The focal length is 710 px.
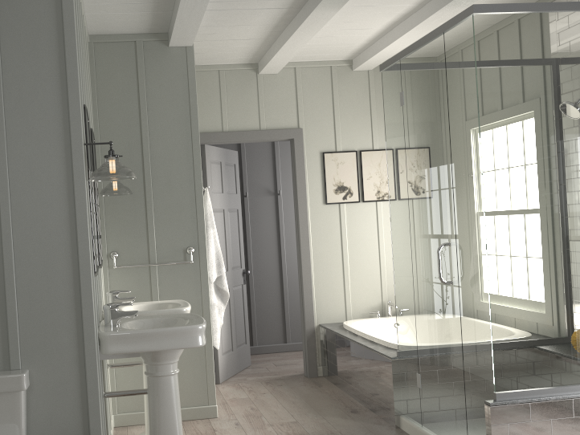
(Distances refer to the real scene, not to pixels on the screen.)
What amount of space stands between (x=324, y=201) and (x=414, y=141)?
84.0 inches

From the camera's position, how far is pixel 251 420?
4.98 m

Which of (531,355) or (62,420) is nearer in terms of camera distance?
(62,420)

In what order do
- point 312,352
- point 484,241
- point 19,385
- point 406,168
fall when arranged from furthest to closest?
1. point 312,352
2. point 406,168
3. point 484,241
4. point 19,385

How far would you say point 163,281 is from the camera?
16.4 feet

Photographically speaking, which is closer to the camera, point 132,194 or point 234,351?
point 132,194

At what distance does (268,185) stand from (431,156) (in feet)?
12.0

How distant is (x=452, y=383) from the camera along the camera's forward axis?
13.0 ft

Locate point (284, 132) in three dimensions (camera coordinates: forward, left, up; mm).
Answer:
(6265, 49, 740)

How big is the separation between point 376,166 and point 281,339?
7.36 ft

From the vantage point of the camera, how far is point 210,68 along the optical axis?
6.13 m

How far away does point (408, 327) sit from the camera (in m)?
4.52

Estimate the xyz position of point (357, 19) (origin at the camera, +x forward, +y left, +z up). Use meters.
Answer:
(5.16, -0.47, 1.40)

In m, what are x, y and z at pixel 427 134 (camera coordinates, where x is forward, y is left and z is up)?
(4.10, -0.76, 0.46)

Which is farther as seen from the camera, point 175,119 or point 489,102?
point 175,119

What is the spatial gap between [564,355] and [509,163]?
3.20 feet

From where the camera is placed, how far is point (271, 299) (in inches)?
298

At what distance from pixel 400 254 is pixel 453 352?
0.83 meters

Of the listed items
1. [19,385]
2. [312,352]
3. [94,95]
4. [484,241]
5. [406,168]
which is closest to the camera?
[19,385]

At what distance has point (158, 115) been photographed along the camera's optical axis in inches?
198

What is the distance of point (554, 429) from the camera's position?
3558mm

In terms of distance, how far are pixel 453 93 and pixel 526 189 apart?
2.02 feet

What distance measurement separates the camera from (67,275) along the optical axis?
3.16m
